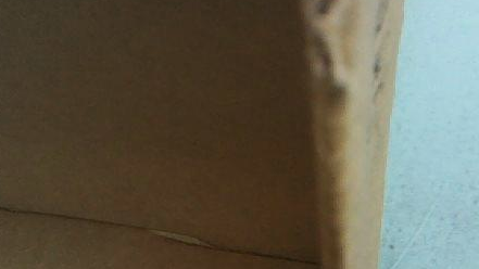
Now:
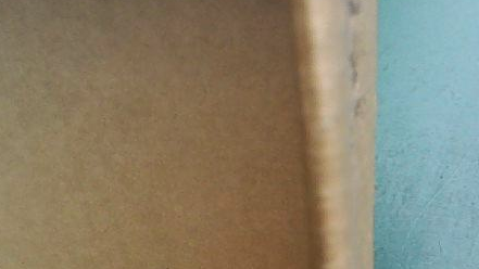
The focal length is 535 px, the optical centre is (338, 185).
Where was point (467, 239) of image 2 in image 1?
out of view
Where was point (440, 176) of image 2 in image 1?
[389, 244]
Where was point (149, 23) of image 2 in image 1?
out of view
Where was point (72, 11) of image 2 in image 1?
out of view
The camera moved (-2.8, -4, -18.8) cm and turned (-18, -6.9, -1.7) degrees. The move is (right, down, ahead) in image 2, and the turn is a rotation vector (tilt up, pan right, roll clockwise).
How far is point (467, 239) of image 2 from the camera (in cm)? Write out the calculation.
Match in image 1: out of view, so can't triangulate
Estimated depth ~ 40.4 cm
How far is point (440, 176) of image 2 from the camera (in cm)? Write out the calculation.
Match in image 1: (389, 244)
Lens distortion: small
Without the rotation = (389, 244) rotated by (18, 6.9, 1.7) degrees = (458, 76)
Disparity in y = 76 - 176 = -100 px
Pixels from centre = 76 - 185 = -109 px
Depth = (focal length * move down - pixels from centre * move ahead) / disparity = (535 * (-4) - (-109) * (-18.8)) / (-100) = (-2140 - 2049.2) / (-100) = -4189.2 / (-100) = 41.9 cm
